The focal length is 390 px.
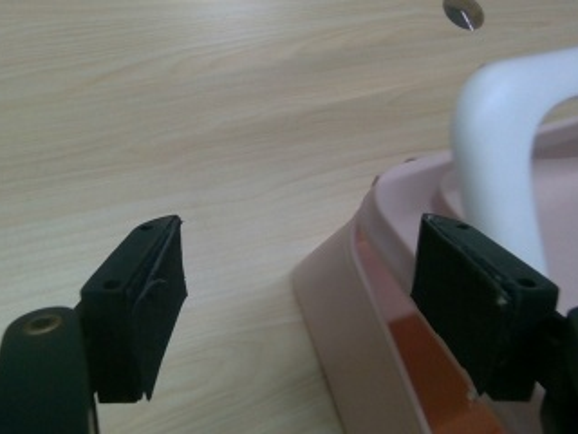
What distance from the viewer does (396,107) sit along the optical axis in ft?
1.216

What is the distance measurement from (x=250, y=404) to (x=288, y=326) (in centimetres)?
5.9

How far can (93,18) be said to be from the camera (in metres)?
0.318

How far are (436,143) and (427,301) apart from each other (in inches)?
12.01

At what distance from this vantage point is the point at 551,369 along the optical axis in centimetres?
7.1

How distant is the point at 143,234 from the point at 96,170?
9.00 inches

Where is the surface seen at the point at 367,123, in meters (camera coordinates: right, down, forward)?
(0.070, -0.083, 0.357)

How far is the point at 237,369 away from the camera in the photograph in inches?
10.63

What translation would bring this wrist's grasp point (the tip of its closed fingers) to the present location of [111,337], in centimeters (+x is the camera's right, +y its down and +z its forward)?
(-3.4, 1.4, -4.6)

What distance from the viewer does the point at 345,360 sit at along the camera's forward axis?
0.807ft

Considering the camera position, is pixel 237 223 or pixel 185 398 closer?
pixel 185 398

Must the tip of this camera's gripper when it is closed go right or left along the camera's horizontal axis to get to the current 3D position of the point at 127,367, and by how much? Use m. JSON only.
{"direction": "left", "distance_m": 0.031}

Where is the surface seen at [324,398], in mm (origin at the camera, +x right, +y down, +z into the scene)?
(25, 129, 280)

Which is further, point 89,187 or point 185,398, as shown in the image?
point 89,187

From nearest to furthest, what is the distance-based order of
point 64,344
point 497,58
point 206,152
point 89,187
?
1. point 64,344
2. point 89,187
3. point 206,152
4. point 497,58

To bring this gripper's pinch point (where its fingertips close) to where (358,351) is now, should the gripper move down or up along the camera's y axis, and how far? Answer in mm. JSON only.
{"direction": "down", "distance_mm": 70}

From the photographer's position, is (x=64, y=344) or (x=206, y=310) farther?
(x=206, y=310)

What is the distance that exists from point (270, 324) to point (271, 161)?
0.129m

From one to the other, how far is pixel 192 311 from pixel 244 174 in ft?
0.372

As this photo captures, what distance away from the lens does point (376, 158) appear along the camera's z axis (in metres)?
0.349

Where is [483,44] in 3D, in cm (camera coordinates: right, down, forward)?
(20.3, -18.1, 42.3)

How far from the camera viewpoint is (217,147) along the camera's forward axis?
313 mm

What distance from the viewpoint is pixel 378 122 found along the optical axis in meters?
0.361

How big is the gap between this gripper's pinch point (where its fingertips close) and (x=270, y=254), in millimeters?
188

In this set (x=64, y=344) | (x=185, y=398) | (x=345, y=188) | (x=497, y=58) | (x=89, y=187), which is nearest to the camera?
(x=64, y=344)

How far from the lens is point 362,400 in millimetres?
238

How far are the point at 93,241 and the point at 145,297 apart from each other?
223 millimetres
